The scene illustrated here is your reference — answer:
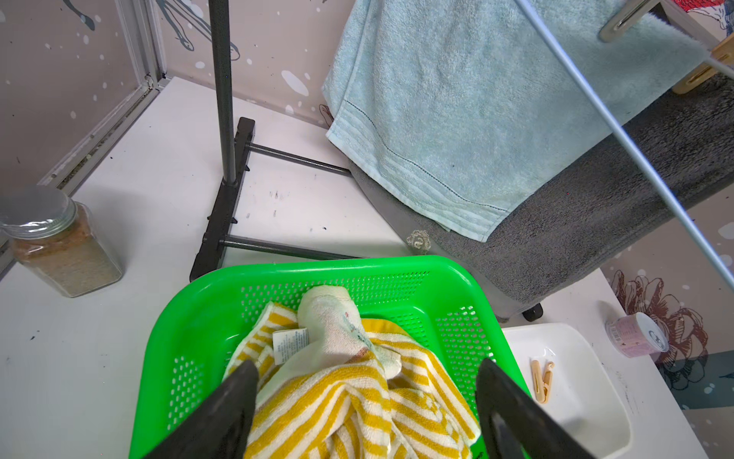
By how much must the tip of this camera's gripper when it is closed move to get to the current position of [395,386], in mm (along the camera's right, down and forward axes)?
(38, 141, 230)

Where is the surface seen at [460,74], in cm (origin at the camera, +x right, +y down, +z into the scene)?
(10.1, -14.9, 27.4)

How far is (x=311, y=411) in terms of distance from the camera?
21.5 centimetres

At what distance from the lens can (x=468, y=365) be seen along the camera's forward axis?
1.161 ft

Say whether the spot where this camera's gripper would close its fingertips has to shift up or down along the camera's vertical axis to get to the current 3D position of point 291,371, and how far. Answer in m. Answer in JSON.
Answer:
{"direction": "down", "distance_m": 0.078}

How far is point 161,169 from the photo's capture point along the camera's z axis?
1.277ft

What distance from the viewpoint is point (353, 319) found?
0.296 meters

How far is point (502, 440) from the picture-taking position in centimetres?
8.1

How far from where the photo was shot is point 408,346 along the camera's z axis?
0.343 meters

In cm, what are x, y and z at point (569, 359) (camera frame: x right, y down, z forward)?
(36.3, 22.6, 45.9)

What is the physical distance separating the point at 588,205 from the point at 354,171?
1.096 feet

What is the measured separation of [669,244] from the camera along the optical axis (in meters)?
0.642

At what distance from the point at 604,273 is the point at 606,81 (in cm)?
78.0

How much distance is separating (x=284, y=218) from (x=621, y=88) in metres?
0.420

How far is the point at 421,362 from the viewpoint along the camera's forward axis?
33.0 cm

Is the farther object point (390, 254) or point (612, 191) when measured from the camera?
point (390, 254)

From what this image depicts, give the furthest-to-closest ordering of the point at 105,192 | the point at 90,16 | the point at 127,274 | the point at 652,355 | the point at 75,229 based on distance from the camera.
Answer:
the point at 652,355 > the point at 90,16 > the point at 105,192 > the point at 127,274 > the point at 75,229

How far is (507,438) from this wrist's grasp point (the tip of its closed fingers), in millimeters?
48

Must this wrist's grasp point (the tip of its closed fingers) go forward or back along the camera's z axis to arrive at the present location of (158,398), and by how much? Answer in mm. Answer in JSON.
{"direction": "forward", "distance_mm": 94}

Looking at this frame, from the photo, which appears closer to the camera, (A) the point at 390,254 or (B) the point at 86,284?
(B) the point at 86,284

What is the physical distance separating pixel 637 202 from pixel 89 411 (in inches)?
22.67

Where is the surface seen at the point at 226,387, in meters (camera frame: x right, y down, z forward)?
(-0.042, 0.046, 0.078)

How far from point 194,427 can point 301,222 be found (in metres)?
0.377

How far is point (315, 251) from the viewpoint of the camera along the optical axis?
39.7cm

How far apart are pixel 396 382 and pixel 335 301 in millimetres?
135

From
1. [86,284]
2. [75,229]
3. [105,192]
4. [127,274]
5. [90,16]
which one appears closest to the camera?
[75,229]

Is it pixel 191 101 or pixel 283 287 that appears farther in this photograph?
pixel 191 101
